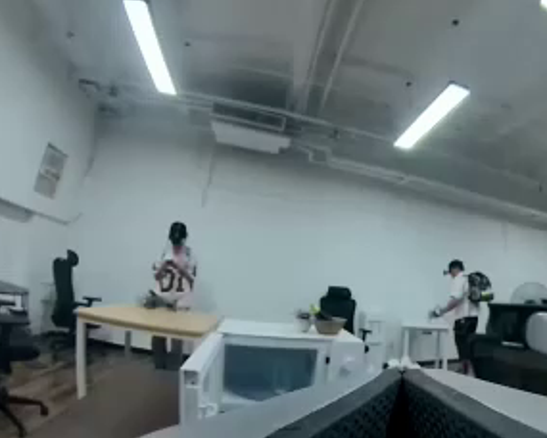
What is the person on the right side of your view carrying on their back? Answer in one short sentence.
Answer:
They are carrying a backpack.
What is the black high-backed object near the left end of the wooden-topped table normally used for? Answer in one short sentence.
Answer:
It is a chair, used for sitting at a desk.
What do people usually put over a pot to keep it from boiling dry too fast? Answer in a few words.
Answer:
A lid
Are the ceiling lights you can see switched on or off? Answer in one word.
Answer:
On
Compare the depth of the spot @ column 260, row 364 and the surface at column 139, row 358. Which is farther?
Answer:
surface at column 139, row 358
